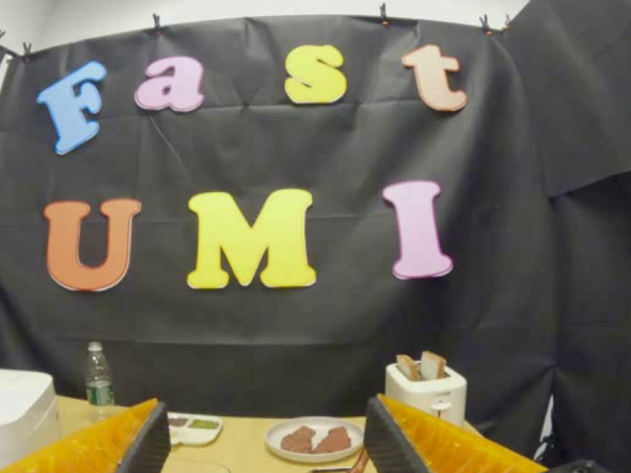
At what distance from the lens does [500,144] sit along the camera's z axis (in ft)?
3.864

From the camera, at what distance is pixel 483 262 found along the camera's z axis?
1.099 meters

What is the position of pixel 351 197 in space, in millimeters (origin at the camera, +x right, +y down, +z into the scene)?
(107, -127, 1139)

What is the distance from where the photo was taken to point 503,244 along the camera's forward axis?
1.106 m

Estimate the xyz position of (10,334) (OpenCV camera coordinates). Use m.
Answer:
(-0.940, 0.347, 0.927)

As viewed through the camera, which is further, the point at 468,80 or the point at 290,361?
the point at 468,80

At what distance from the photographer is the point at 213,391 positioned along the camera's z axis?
0.990m

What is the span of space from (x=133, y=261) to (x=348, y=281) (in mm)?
607

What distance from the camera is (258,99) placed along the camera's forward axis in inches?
47.04

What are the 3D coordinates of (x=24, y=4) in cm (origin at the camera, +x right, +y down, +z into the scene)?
(-160.4, -158.8, 143.0)

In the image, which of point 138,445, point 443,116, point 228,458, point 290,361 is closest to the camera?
point 138,445

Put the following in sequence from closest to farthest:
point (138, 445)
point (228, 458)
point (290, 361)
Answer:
point (138, 445)
point (228, 458)
point (290, 361)

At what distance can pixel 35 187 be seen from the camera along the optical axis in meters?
1.023

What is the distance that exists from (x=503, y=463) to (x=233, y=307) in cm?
100.6

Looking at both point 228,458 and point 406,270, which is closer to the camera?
point 228,458

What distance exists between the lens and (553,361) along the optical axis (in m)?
1.021

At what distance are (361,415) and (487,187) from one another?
85.0cm

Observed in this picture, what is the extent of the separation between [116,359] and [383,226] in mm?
876

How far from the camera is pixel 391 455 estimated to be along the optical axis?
4.87 inches

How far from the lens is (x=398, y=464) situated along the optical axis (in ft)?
0.373

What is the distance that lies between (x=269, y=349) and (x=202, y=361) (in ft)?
0.623

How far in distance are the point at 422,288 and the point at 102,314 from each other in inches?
35.84
